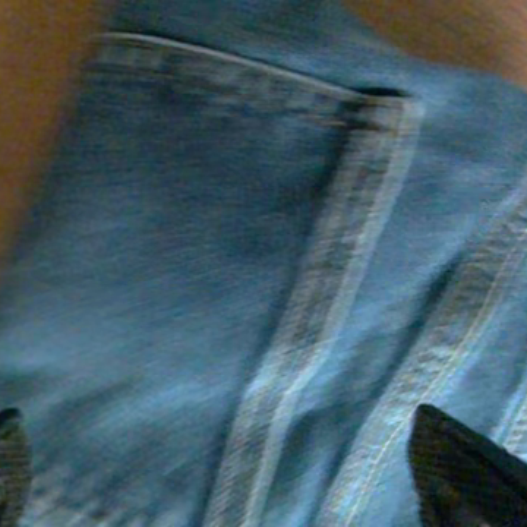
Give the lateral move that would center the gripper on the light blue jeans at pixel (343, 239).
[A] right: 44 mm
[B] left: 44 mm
[A]
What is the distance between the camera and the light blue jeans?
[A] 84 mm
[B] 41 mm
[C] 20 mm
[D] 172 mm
[D]
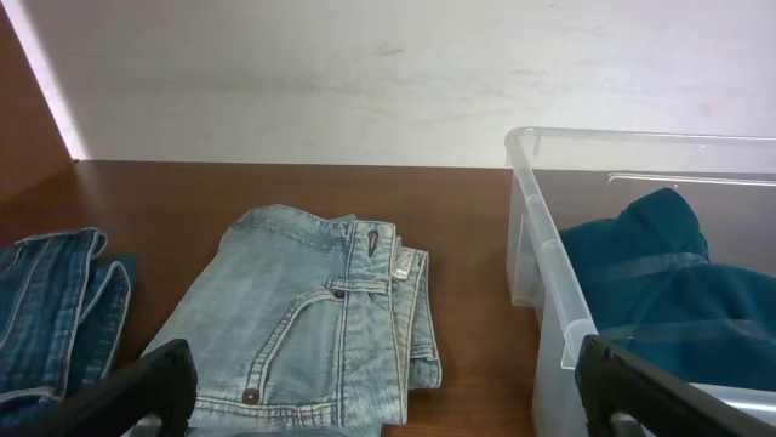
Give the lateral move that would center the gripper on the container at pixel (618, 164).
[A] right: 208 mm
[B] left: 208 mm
[A]
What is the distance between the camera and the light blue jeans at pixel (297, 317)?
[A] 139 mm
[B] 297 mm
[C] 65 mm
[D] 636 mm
[B]
